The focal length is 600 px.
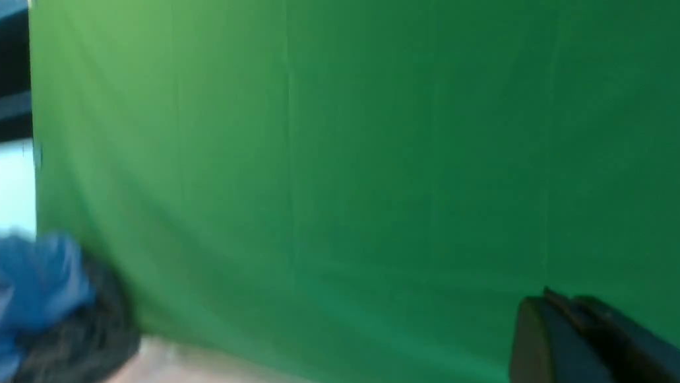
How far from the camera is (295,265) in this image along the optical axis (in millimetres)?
825

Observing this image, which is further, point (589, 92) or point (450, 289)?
point (450, 289)

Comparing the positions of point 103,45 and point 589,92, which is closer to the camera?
point 589,92

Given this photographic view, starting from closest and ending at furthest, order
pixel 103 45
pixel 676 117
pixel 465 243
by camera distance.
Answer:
pixel 676 117 < pixel 465 243 < pixel 103 45

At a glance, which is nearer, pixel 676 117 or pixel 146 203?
pixel 676 117

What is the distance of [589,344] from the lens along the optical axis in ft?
0.307

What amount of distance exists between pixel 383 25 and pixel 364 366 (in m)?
0.445

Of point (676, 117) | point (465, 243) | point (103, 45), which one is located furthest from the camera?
point (103, 45)

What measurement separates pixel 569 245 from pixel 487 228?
0.091 meters

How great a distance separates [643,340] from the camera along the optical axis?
9.4 centimetres

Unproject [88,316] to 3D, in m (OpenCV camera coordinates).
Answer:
(-0.384, 0.191, 0.922)

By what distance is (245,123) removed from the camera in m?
0.816

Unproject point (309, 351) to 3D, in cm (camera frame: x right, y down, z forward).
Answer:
(-4.4, 22.5, 84.4)

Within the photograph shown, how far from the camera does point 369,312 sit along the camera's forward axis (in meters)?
0.791

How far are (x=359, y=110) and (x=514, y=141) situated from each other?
0.190 m

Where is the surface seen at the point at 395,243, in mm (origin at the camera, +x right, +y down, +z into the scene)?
(70, 66, 754)

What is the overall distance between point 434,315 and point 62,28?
0.734 m

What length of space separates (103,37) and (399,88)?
0.494 metres

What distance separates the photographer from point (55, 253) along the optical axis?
3.044 feet

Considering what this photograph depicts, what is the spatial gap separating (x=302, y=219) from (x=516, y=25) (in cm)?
36.1

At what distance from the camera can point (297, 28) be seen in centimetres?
75.3

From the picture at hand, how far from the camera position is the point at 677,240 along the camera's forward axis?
62.1cm

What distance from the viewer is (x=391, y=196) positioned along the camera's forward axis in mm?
743
